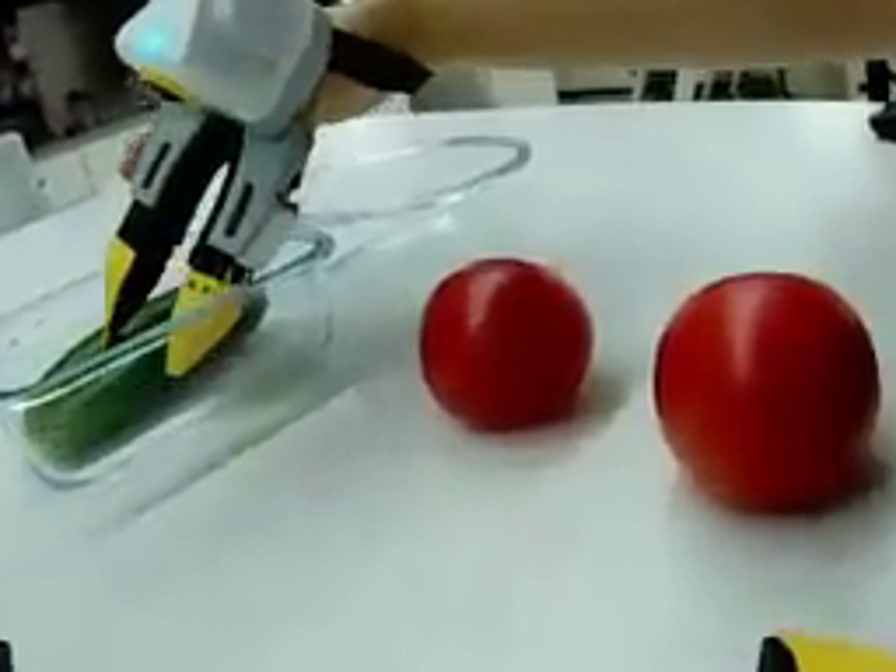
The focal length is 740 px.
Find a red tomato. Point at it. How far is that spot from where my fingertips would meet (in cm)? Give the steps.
Where the fingertips would meet: pixel (366, 569), depth ≈ 12.4 cm
Red tomato: pixel (509, 323), depth ≈ 26.5 cm
Ahead = object depth - fingertip depth = 26.5 - 12.4 = 14.1 cm
Right of the fingertips ≈ 4.9 cm
Down from the fingertips ≈ -3.6 cm
Distance = √(ahead² + right² + down²) = √(14.1² + 4.9² + (-3.6)²) = 15.4 cm
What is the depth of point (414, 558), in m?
0.227
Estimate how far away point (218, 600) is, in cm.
22.7
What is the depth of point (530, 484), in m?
0.248
